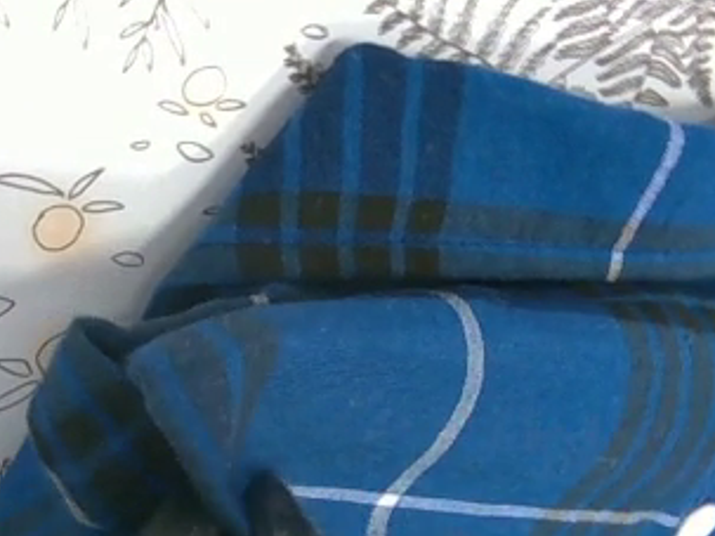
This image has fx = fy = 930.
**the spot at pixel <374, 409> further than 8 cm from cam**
yes

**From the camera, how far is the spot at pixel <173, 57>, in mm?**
Roughly 152 mm from the viewpoint.

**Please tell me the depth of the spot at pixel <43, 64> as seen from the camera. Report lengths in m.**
The camera is 0.14 m from the spot at pixel <43, 64>.

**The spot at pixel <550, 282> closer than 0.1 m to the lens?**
no

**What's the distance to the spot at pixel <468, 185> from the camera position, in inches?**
Roughly 7 in from the viewpoint.

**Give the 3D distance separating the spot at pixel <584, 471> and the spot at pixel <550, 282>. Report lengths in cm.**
The distance is about 4 cm.

